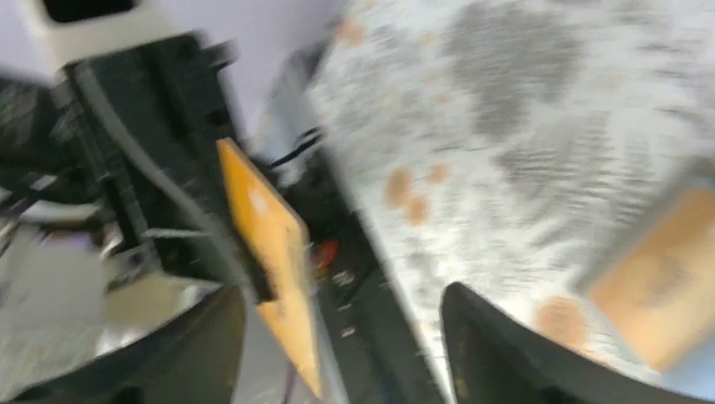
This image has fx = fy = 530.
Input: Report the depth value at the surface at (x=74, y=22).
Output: 22.6 cm
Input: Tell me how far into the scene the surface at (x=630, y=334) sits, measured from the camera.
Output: 29.0 cm
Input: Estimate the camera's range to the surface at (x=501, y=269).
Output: 38.9 cm
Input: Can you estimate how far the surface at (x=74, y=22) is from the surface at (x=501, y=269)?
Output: 30.4 cm
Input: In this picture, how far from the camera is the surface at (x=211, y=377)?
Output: 10.7 cm
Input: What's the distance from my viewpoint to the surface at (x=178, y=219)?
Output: 22.7 cm
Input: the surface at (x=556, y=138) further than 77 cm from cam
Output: No
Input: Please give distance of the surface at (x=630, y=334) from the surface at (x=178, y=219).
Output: 24.4 cm
